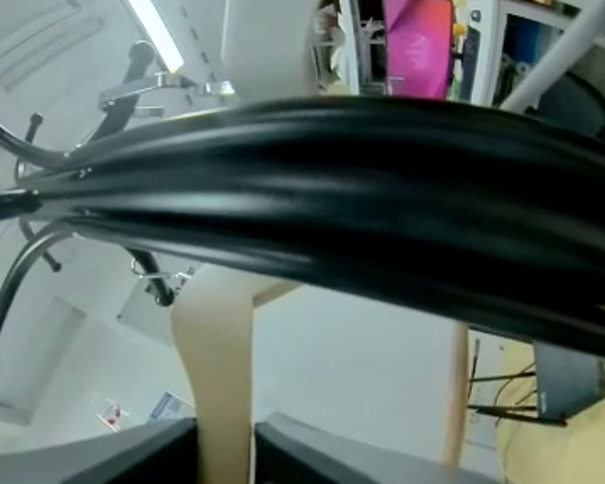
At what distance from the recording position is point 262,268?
0.086m

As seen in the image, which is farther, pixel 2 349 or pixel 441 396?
pixel 2 349

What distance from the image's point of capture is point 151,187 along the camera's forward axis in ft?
0.280

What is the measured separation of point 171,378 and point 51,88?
1.841m

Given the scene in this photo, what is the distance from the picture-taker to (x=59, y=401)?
2.781ft

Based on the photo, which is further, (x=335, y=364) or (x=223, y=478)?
(x=335, y=364)

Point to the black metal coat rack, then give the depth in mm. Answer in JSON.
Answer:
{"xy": [397, 181], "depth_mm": 62}

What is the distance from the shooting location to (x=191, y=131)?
7.6cm

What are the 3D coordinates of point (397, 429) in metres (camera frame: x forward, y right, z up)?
(0.611, 0.298, -0.497)

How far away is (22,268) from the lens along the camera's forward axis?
0.408 feet

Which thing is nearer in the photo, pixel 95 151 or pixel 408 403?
pixel 95 151

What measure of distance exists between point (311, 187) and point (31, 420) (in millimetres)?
2114

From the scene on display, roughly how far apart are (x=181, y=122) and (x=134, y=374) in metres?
1.182

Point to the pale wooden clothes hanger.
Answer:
[220, 369]

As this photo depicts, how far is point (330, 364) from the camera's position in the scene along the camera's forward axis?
745mm

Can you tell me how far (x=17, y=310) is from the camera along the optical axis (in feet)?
2.919

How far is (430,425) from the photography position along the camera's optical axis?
609mm

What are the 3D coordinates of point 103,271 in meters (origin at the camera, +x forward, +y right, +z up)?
(1.144, -1.102, -0.133)

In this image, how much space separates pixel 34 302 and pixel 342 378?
1.816 metres
